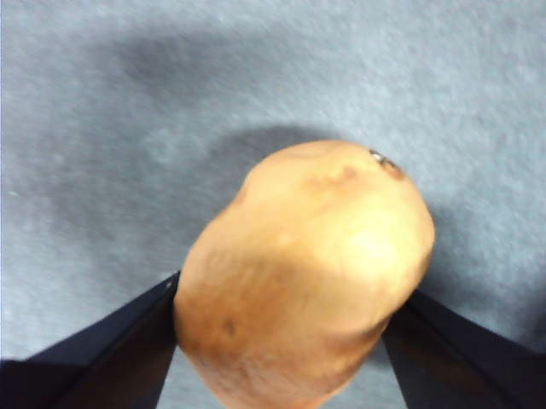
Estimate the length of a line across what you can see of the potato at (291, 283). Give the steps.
Actual size ≈ 7.2 cm
Edge pixels: (214, 393), (381, 156)
Size in pixels = √((381 - 214)² + (393 - 156)²) = 290 px
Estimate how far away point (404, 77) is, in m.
0.131
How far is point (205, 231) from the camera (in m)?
0.100
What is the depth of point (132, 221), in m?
0.180
